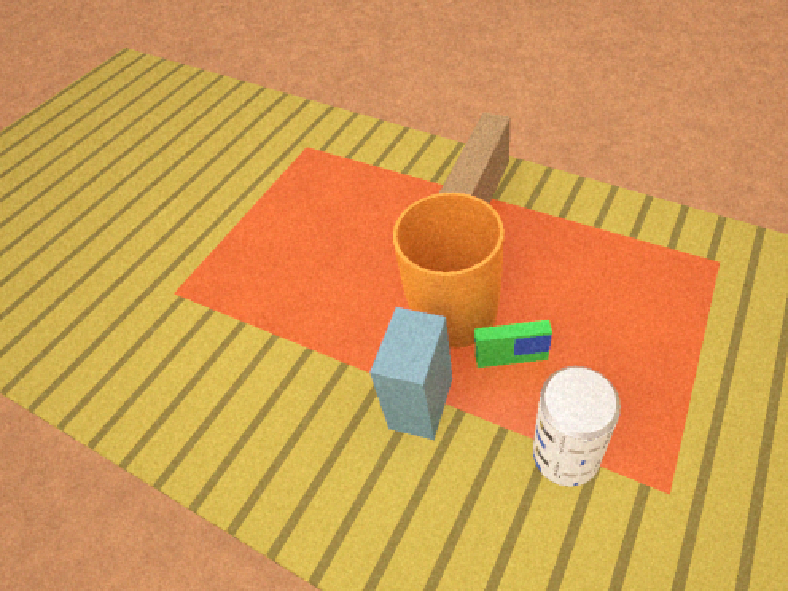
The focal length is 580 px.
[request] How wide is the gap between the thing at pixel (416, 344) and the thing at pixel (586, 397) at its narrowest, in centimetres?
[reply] Roughly 9.8 centimeters
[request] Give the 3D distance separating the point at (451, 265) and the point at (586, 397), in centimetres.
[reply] Roughly 26.6 centimeters
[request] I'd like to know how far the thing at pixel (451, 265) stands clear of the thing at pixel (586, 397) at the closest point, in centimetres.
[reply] Roughly 11.6 centimeters
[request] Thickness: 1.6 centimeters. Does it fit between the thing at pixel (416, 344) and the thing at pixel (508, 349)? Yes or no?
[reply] Yes
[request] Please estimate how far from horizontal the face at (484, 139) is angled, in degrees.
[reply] Roughly 0°
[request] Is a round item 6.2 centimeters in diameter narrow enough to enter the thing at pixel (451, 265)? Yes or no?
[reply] Yes
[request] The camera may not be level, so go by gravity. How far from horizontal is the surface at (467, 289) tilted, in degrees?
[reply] Roughly 90°
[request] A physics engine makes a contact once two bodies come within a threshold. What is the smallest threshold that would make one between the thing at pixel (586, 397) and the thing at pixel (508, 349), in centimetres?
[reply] Roughly 7.2 centimeters
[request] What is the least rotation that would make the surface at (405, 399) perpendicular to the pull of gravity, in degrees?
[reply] Roughly 90°
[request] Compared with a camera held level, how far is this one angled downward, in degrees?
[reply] Roughly 53°
